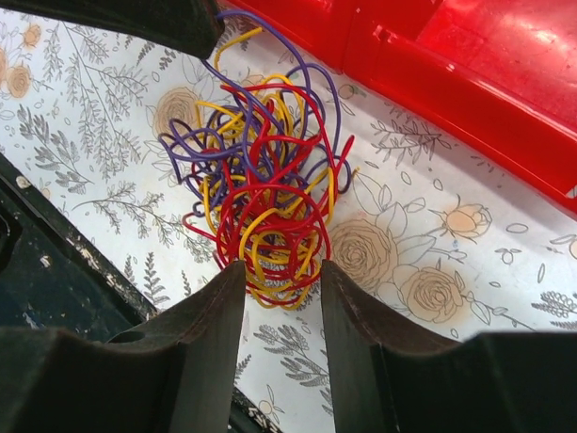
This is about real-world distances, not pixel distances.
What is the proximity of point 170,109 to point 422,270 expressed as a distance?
186 mm

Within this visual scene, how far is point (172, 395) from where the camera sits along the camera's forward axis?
56mm

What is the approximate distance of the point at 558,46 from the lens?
0.536 feet

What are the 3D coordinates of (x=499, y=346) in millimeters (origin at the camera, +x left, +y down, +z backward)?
(-19, 12, -33)

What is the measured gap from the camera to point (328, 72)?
206mm

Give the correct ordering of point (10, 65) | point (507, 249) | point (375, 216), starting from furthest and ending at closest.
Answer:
point (10, 65), point (375, 216), point (507, 249)

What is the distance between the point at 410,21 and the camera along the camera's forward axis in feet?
0.551

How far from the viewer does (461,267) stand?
6.92 inches

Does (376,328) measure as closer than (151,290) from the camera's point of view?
Yes

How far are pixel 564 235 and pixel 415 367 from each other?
15.8 cm

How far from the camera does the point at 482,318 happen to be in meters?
0.171

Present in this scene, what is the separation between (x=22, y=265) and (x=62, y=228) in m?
0.057

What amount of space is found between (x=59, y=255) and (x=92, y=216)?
54 mm

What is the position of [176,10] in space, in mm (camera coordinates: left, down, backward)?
(37, -69, -123)

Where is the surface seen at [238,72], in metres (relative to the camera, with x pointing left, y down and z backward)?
(0.031, -0.088, -0.227)

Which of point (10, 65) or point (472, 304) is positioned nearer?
point (472, 304)

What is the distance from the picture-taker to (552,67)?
0.537 ft

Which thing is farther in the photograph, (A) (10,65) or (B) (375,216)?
(A) (10,65)

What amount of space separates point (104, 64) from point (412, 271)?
0.258 m

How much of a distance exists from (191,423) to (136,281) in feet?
0.666

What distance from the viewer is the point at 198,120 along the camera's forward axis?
236 millimetres

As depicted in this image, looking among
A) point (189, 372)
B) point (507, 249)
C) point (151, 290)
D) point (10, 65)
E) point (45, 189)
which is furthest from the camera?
point (10, 65)

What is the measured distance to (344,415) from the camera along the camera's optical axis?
0.089 m
